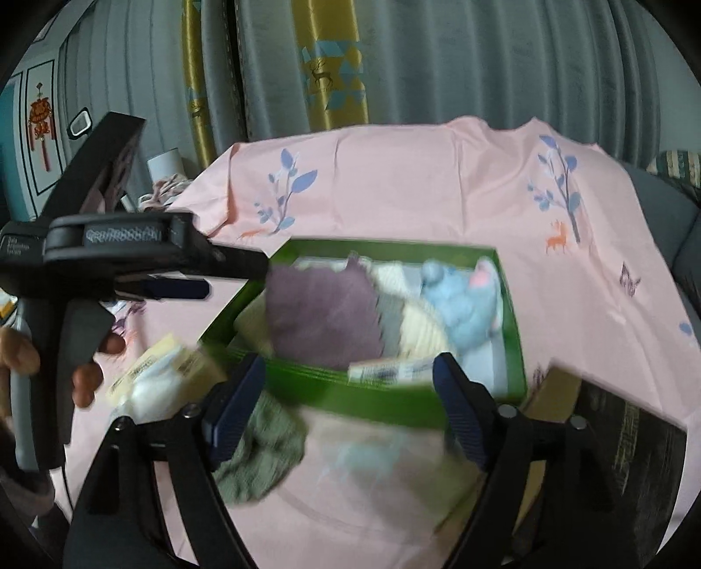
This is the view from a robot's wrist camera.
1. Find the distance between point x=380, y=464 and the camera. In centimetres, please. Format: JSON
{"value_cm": 17.8}
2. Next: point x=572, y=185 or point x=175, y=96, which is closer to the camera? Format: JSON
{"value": "point x=572, y=185"}
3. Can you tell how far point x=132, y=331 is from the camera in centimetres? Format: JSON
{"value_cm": 30.0}
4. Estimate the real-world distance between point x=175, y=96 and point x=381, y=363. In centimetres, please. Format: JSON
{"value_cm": 141.6}
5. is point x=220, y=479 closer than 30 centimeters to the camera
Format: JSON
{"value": true}
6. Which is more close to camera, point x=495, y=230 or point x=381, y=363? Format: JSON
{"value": "point x=381, y=363"}
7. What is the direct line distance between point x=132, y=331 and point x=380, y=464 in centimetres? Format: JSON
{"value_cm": 38.0}
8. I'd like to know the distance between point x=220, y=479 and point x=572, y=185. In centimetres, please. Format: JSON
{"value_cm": 62.9}
